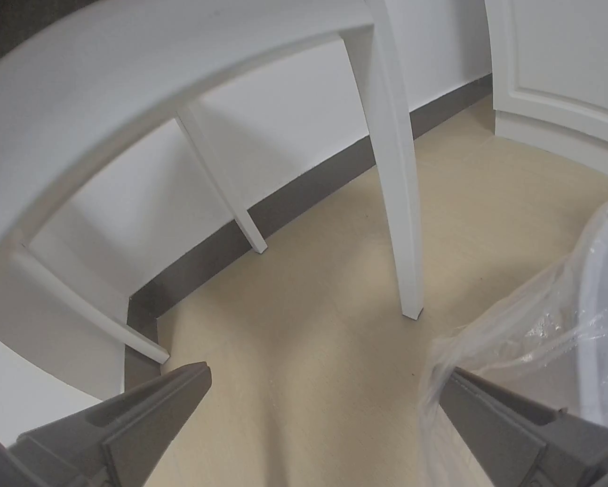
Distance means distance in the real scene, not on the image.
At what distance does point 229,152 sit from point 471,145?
0.65 m

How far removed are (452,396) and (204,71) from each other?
138mm

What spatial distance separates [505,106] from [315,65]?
52.3 centimetres

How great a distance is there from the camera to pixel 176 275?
1.729ft

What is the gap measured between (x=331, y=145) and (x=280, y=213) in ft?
0.71

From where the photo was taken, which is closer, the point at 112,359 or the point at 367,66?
the point at 367,66

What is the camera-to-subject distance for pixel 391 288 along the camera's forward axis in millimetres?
380

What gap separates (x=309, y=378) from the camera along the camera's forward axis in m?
0.32

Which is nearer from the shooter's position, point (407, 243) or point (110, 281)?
point (407, 243)

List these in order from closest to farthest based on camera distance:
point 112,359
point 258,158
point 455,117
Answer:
point 112,359 → point 258,158 → point 455,117

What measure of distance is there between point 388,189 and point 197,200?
41.5 centimetres

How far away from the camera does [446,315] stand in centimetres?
31.3

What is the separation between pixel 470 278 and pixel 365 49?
14.13 inches

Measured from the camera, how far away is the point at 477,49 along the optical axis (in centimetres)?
66.3

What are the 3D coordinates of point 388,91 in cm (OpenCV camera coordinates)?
(5.3, -9.9, 13.7)

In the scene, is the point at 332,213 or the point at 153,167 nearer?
the point at 153,167

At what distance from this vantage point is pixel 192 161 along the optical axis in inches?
17.53

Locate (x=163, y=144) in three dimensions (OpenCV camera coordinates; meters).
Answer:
(-0.266, -0.185, 0.406)

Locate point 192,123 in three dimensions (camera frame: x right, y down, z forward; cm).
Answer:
(-19.4, -20.6, 37.7)

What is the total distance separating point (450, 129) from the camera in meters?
0.69

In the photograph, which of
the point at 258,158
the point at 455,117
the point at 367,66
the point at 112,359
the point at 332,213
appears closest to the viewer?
the point at 367,66

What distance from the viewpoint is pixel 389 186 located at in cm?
19.1

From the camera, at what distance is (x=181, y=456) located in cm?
28.9
